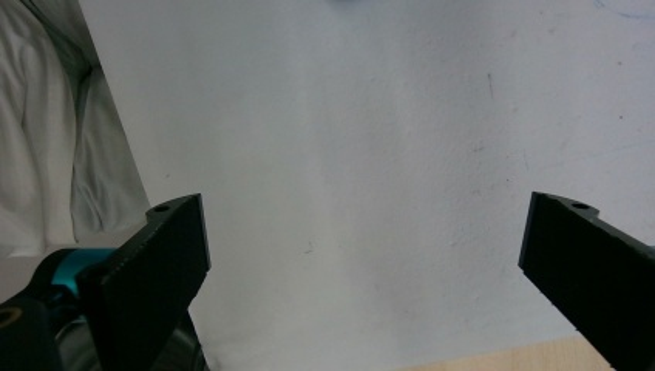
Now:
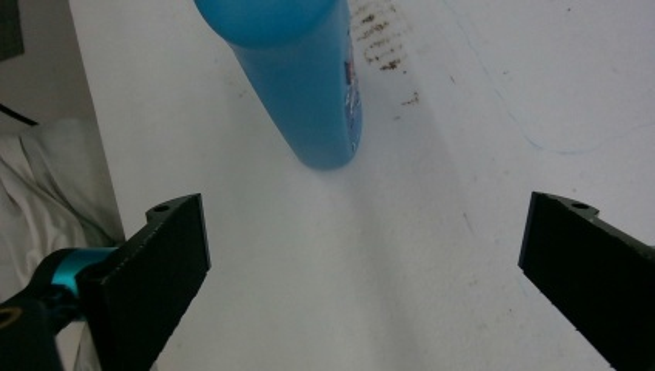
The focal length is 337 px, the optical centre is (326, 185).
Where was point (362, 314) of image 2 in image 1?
[359, 164]
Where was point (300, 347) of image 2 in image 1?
[293, 186]
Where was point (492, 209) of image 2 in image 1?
[521, 73]
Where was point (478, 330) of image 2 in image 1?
[469, 192]
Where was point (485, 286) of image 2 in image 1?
[489, 153]
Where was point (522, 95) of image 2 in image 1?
out of view
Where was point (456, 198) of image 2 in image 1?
[486, 55]
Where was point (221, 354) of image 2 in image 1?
[214, 184]
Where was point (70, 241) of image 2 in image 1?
[39, 53]
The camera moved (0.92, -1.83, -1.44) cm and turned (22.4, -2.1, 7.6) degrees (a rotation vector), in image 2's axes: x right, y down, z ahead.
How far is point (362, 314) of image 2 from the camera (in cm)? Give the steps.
Match in image 1: (359, 164)
Lens distortion: small
Corrected for the turn = (359, 164) rotated by (-22.4, 2.1, -7.6) degrees = (380, 294)
Parallax in y = 294 - 314 = -20 px
Pixels from centre = 294 - 185 = 109 px
Depth = (focal length * move down - pixels from centre * move ahead) / parallax = (337 * (-1.83) - 109 * (-1.44)) / (-20) = (-616.71 - (-156.96)) / (-20) = -459.75 / (-20) = 23.0 cm
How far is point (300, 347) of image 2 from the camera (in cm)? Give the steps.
Match in image 1: (293, 186)
Lens distortion: small
Corrected for the turn = (293, 186) rotated by (-22.4, 2.1, -7.6) degrees = (313, 329)
Parallax in y = 329 - 347 = -18 px
Pixels from centre = 329 - 185 = 144 px
Depth = (focal length * move down - pixels from centre * move ahead) / parallax = (337 * (-1.83) - 144 * (-1.44)) / (-18) = (-616.71 - (-207.36)) / (-18) = -409.35 / (-18) = 22.7 cm
